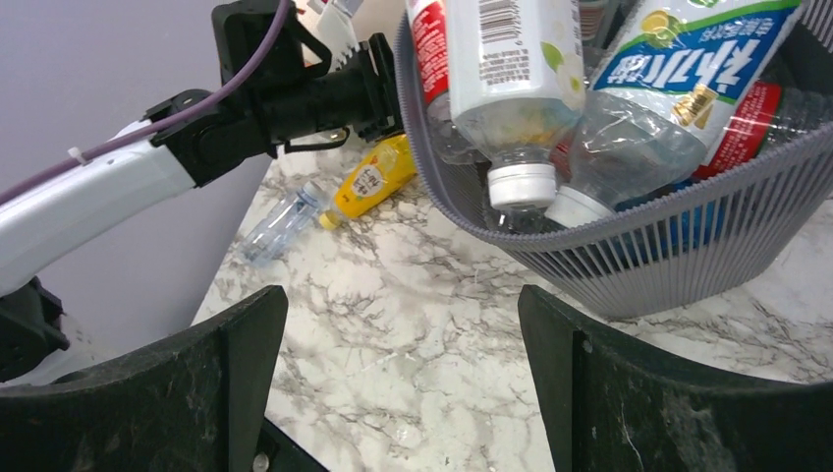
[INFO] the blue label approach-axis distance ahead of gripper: 93mm
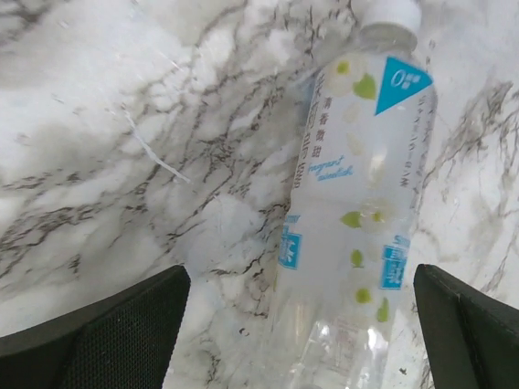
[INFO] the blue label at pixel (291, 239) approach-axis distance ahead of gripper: 31mm
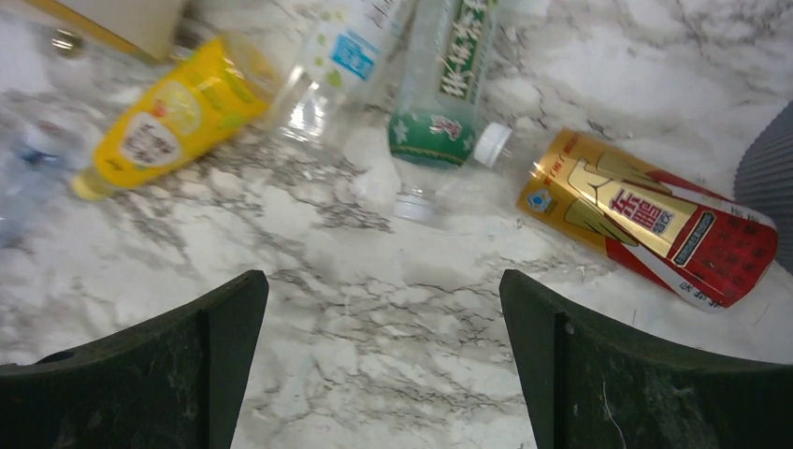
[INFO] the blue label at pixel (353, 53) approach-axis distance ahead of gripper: 202mm
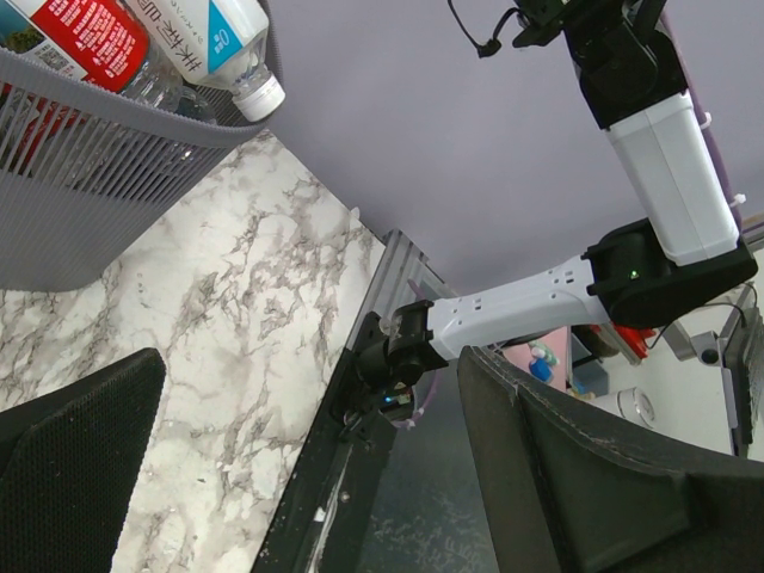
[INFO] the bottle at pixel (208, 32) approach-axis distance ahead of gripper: 208mm
